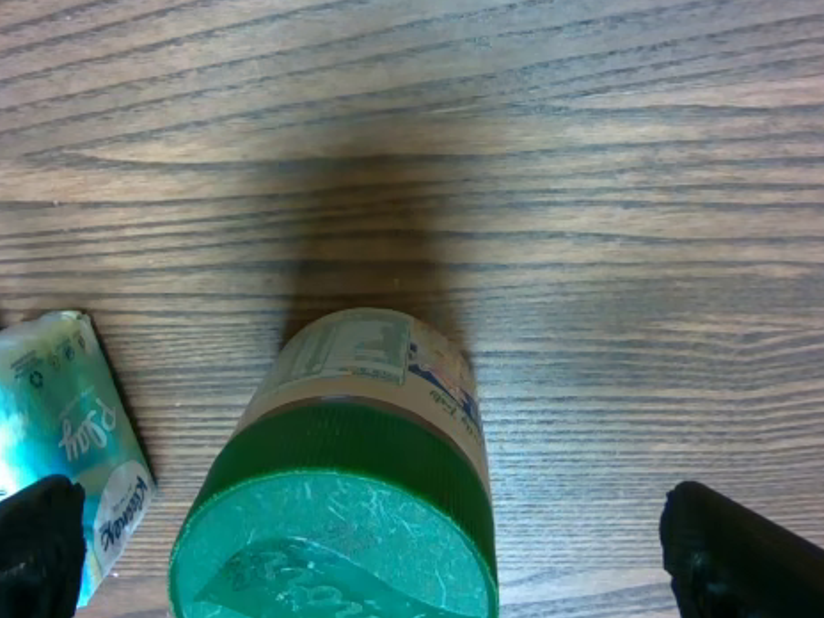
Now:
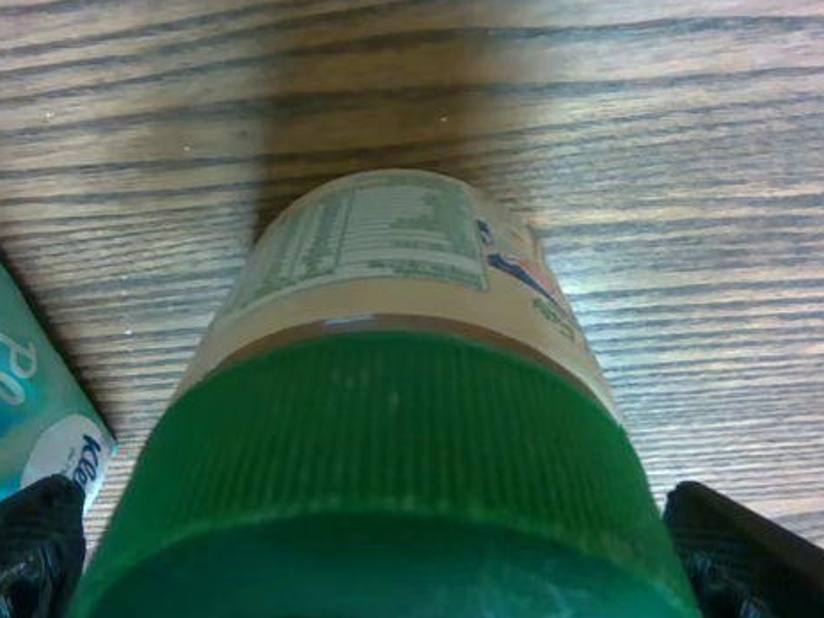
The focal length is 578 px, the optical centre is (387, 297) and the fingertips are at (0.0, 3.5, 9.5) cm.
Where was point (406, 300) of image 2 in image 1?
[353, 388]
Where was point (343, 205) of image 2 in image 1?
[332, 332]
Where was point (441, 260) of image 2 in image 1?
[379, 367]
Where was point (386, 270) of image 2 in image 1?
[347, 372]
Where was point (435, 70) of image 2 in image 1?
[393, 251]
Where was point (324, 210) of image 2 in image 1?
[321, 334]
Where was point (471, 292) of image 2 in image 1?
[392, 385]
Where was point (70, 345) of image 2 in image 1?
[136, 411]
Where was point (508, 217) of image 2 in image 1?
[437, 342]
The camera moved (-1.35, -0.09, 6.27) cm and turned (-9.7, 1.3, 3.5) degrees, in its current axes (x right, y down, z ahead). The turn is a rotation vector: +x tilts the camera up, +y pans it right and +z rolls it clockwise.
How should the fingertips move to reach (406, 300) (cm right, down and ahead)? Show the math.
Same point in image 1: (353, 388)
Lens distortion: small
Corrected for the turn = (353, 388) rotated by (9.7, -1.3, -3.5) degrees = (343, 292)
Shift in x = 343 - 406 = -63 px
Pixels from centre = 343 - 387 = -44 px
Depth = (focal length × move right - pixels from centre × move ahead) / shift = (578 × (-1.35) - (-44) × 6.27) / (-63) = (-780.3 - (-275.88)) / (-63) = -504.42 / (-63) = 8.0 cm
Right of the camera = (x - centre x) × depth / focal length = (406 - 387) × 8.0 / 578 = 0.3 cm
Down from the camera = (y - centre y) × depth / focal length = (300 - 297) × 8.0 / 578 = 0.0 cm
Offset = (right, down, depth) - fingertips = (0.3, 0.0, 8.0) - (0.0, 3.5, 9.5) = (0.3, -3.5, -1.5) cm
Between the fingers? no
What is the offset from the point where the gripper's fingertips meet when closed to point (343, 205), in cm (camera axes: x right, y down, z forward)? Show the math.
Same point in image 1: (332, 332)
Lens distortion: small
Corrected for the turn = (332, 332) rotated by (9.7, -1.3, -3.5) degrees = (318, 238)
Shift in y = 238 - 205 = 33 px
Pixels from centre = 238 - 297 = -59 px
Depth = (focal length × move down - pixels from centre × move ahead) / shift = (578 × (-0.09) - (-59) × 6.27) / 33 = (-52.02 - (-369.93)) / 33 = 317.91 / 33 = 9.6 cm
Right of the camera = (x - centre x) × depth / focal length = (343 - 387) × 9.6 / 578 = -0.7 cm
Down from the camera = (y - centre y) × depth / focal length = (205 - 297) × 9.6 / 578 = -1.5 cm
Offset = (right, down, depth) - fingertips = (-0.7, -1.5, 9.6) - (0.0, 3.5, 9.5) = (-0.7, -5.0, 0.1) cm
Between the fingers? no
